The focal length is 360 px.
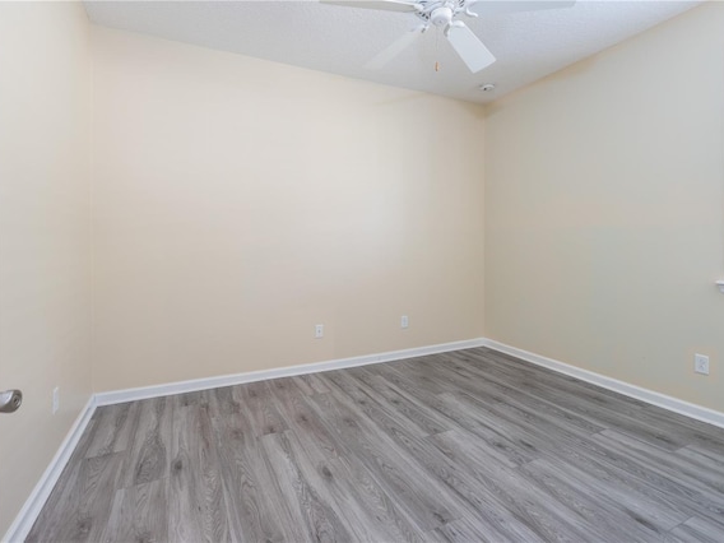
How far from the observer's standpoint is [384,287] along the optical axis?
3610mm

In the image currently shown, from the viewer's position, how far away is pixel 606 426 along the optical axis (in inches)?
89.0

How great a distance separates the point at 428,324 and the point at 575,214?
174cm

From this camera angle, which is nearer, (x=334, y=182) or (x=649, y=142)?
(x=649, y=142)

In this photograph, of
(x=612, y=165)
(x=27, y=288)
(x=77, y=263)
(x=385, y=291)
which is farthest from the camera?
(x=385, y=291)

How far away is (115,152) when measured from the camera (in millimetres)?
2664

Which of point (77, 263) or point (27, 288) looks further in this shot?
point (77, 263)

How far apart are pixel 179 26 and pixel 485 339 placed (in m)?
4.01

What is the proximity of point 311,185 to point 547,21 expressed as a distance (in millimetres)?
2142

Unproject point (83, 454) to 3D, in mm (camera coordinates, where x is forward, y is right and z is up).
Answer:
(2049, -1551, -1021)

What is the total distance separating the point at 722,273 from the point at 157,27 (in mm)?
4166

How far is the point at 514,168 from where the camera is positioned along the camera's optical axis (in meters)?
3.67

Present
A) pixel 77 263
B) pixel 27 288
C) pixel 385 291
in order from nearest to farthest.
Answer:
pixel 27 288, pixel 77 263, pixel 385 291

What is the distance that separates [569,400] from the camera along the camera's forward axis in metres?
2.63

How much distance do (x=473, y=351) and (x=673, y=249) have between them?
2.02 metres

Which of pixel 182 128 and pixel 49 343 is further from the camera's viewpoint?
pixel 182 128

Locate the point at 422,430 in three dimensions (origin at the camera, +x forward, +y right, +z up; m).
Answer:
(2.27, 0.39, -1.01)

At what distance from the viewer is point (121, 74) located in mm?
2668

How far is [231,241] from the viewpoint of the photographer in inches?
118

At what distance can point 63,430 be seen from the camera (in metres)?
2.01

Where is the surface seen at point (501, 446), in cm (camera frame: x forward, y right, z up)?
(206, 81, -102)

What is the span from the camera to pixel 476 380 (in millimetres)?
3083

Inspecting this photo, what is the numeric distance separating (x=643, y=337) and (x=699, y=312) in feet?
1.31
